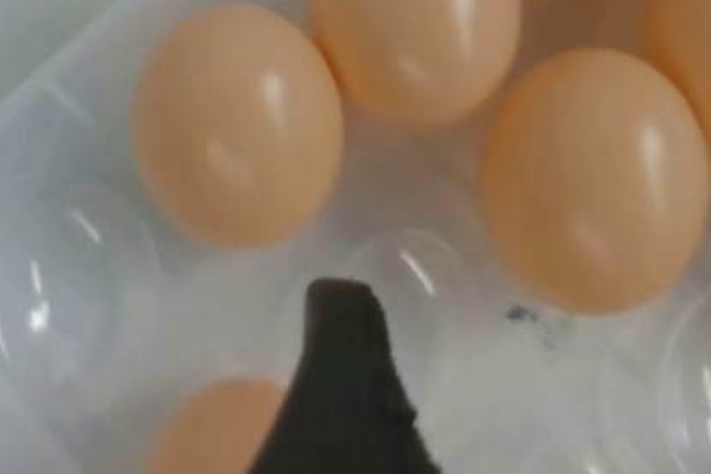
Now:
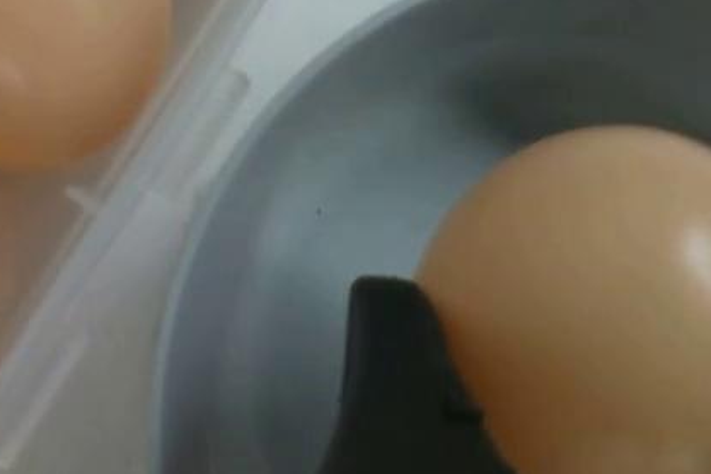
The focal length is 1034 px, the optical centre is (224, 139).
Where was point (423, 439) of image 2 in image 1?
on the gripper
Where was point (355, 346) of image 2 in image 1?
on the gripper
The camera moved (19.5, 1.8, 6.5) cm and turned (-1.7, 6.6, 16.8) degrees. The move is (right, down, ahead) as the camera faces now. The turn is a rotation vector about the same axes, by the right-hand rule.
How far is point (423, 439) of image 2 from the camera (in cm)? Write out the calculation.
In image 1: it moves with the camera, so can't triangulate
Depth ≈ 8.0 cm
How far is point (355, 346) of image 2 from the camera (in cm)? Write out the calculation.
In image 1: it moves with the camera, so can't triangulate
Depth ≈ 9.7 cm
